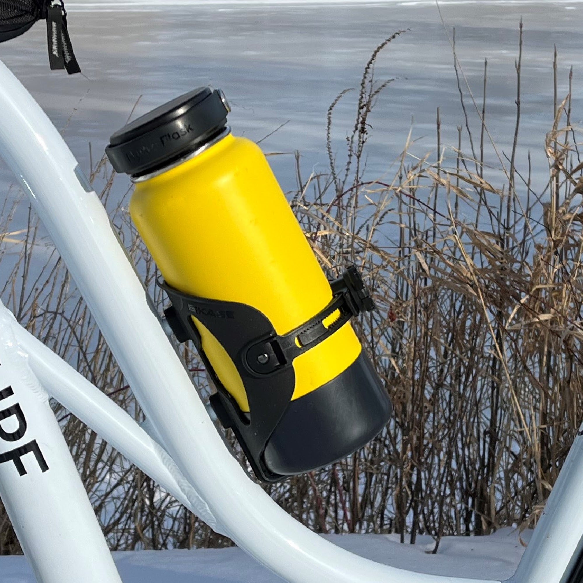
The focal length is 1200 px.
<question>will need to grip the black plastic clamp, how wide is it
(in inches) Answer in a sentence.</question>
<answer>The breadth of the black plastic clamp is about 4.2 in.</answer>
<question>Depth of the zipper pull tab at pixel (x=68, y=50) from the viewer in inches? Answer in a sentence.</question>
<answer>The zipper pull tab at pixel (x=68, y=50) is at a depth of 29.1 in.</answer>
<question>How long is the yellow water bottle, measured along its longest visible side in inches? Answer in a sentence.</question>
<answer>The overall length of the yellow water bottle works out to 9.4 in.</answer>
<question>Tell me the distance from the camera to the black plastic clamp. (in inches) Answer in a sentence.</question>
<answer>The z-distance from the camera to the black plastic clamp is 28.8 in.</answer>
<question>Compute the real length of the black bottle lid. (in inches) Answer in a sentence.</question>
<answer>The estimate for the length of the black bottle lid is 3.0 in.</answer>
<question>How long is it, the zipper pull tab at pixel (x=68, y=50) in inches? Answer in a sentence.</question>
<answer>Judging from the image, the zipper pull tab at pixel (x=68, y=50) is about 1.4 in long.</answer>
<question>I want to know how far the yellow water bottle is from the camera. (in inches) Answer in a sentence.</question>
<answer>Seen from the camera, the yellow water bottle lies at a depth of 28.5 in.</answer>
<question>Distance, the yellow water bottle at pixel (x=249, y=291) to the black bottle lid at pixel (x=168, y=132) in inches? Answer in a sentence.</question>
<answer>As the crow flies, the yellow water bottle at pixel (x=249, y=291) to the black bottle lid at pixel (x=168, y=132) is 4.2 in.</answer>
